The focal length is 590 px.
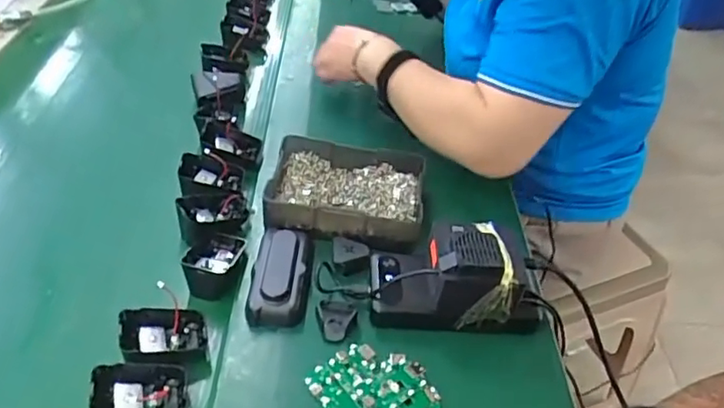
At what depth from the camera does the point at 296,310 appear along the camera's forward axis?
0.52 meters

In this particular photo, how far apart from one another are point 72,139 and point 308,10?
466 millimetres

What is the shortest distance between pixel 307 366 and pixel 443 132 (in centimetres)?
28.9

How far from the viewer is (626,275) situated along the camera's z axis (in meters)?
0.95

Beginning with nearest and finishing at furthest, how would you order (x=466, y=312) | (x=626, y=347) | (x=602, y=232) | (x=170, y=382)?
(x=170, y=382) < (x=466, y=312) < (x=602, y=232) < (x=626, y=347)

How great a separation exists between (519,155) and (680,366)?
1.16 m

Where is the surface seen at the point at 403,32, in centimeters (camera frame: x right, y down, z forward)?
(7.4, -30.9, 107.2)

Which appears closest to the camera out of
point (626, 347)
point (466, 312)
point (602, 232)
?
point (466, 312)

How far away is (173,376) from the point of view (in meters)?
0.47

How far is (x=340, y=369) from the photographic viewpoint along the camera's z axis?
1.603ft

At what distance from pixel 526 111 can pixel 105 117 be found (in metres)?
0.59

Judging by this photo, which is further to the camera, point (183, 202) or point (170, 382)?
point (183, 202)

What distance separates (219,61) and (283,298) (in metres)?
0.44

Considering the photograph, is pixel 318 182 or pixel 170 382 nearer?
pixel 170 382

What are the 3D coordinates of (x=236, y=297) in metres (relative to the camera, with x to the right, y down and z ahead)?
(-0.116, 0.086, 0.549)

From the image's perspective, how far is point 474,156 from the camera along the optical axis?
0.65 meters

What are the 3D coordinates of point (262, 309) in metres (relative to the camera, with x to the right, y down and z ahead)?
(-0.086, 0.091, 0.515)

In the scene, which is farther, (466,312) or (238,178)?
(238,178)

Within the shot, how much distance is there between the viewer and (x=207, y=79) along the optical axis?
0.77m

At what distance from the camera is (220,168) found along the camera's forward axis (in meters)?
0.66

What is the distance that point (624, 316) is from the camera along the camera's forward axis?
966mm

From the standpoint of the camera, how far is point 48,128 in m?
0.81

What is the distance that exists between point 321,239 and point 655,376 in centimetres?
118.2
